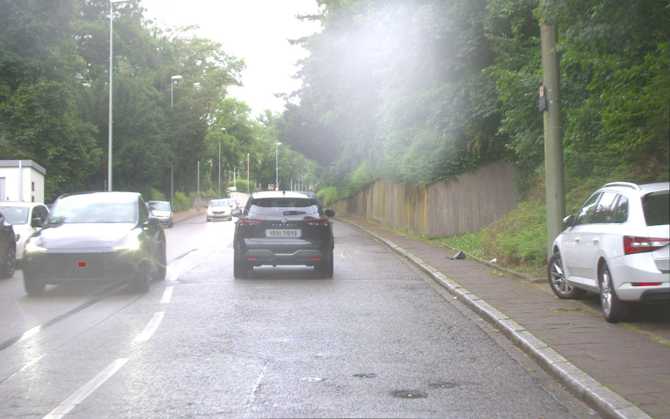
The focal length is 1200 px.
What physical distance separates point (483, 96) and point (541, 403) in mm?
24396

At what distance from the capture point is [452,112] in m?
33.9

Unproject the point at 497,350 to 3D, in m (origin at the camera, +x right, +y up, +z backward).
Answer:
(1.65, -1.44, -11.96)

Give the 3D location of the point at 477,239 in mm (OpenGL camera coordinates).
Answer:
(3730, -876, -30903)

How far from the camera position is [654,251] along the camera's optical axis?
1194 cm

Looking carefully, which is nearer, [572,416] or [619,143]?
[572,416]

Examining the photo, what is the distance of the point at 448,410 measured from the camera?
8.66 meters

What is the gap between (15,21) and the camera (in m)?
55.2

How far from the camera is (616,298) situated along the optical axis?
1299cm

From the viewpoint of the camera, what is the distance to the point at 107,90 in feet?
218

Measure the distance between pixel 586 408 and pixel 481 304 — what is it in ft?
23.4

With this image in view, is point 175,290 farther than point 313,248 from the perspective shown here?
No

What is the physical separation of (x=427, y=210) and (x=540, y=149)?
12363 millimetres

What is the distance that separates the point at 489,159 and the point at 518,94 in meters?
10.8

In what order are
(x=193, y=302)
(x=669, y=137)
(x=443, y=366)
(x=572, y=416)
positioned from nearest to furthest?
(x=572, y=416) → (x=443, y=366) → (x=193, y=302) → (x=669, y=137)

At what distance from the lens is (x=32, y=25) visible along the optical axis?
54.0 meters

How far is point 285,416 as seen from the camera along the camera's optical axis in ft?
27.8

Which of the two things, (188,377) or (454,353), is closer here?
(188,377)

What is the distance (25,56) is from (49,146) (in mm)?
4183

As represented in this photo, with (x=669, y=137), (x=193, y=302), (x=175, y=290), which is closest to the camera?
(x=193, y=302)

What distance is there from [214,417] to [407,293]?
34.8 ft

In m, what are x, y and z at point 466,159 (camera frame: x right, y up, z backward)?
(4.23, 1.44, -37.91)

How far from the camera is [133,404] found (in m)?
8.93
